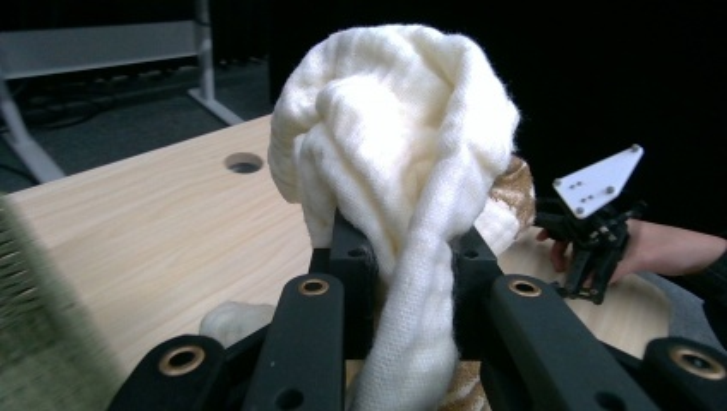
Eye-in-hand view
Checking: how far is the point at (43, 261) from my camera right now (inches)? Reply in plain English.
About 8.1 inches from the camera.
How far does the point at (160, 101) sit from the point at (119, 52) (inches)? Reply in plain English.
The distance is about 12.7 inches.
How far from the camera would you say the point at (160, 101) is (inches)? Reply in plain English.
Close to 69.1 inches.
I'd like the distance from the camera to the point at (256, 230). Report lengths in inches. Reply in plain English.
The depth is 16.1 inches.
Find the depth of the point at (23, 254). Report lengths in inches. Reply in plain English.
The depth is 10.1 inches.
